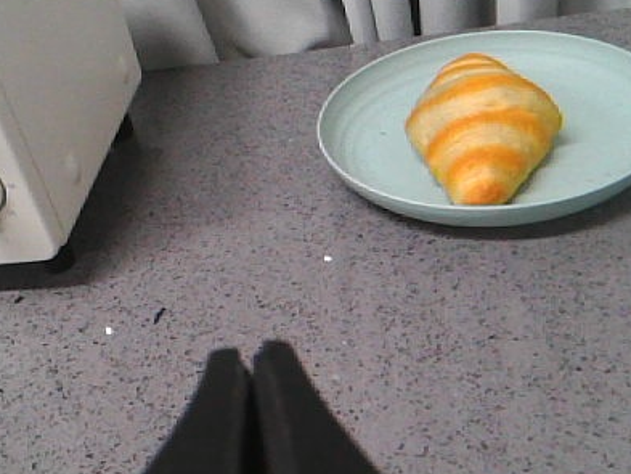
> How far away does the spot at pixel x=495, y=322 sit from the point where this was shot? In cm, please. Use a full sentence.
The spot at pixel x=495, y=322 sits 37 centimetres from the camera.
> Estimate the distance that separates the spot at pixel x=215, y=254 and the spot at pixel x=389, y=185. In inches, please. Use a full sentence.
The spot at pixel x=389, y=185 lies at a distance from the spot at pixel x=215, y=254 of about 4 inches.
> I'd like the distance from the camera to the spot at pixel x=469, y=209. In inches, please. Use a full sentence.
The z-distance from the camera to the spot at pixel x=469, y=209 is 16 inches.
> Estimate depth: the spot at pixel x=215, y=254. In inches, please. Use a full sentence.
From the viewpoint of this photo, the spot at pixel x=215, y=254 is 18 inches away.
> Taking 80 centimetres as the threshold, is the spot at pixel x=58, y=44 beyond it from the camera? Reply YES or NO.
NO
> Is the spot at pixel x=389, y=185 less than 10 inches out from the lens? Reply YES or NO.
NO
